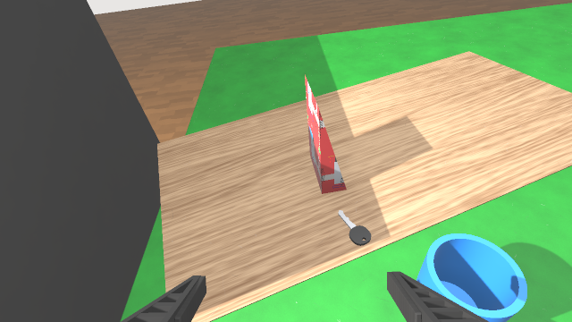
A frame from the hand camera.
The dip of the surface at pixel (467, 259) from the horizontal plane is 89 degrees.
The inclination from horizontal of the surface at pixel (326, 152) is 90 degrees.
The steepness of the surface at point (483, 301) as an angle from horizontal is 87 degrees.
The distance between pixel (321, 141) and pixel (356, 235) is 4 inches.
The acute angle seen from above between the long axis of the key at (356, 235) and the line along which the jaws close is 63 degrees.
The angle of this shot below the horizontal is 42 degrees.
